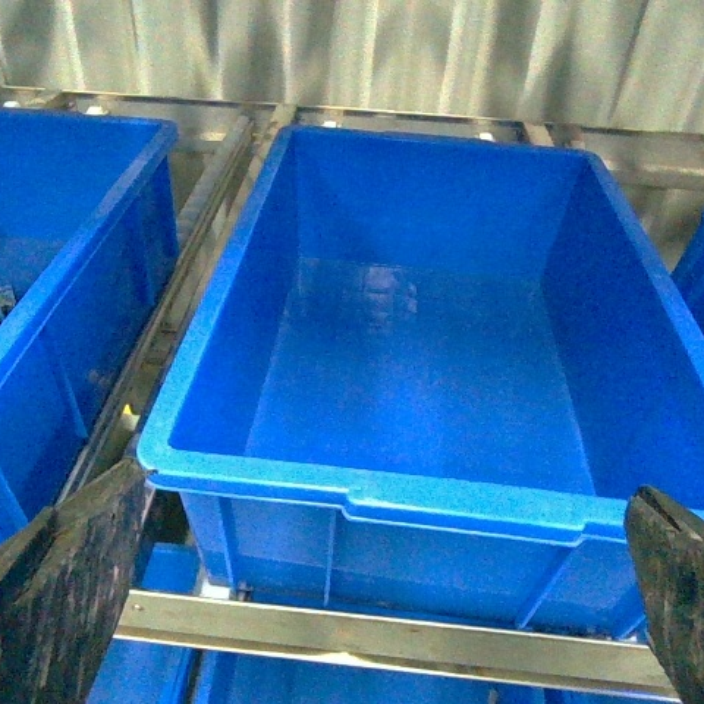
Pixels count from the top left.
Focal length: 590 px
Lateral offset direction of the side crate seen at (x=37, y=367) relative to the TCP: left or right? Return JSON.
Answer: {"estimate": "left"}
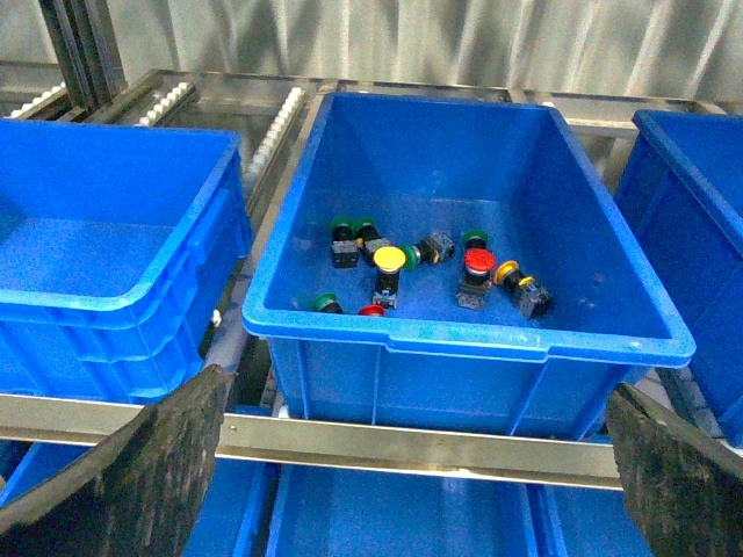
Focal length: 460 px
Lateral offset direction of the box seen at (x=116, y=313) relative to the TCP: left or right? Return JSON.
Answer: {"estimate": "left"}
